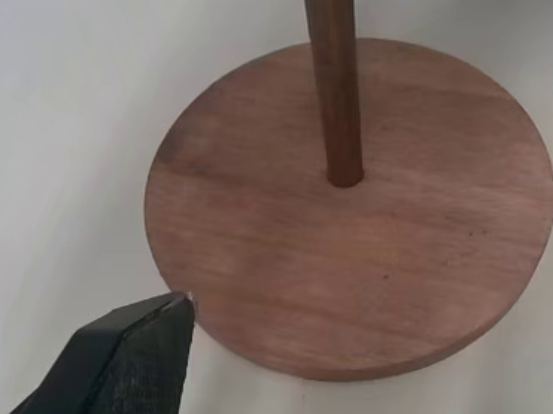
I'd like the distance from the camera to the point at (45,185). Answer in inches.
9
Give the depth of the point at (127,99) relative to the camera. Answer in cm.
26
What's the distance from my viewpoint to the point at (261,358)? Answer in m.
0.17
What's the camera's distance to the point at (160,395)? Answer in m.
0.09
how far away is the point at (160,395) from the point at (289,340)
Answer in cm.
9
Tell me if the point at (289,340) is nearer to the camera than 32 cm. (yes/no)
yes
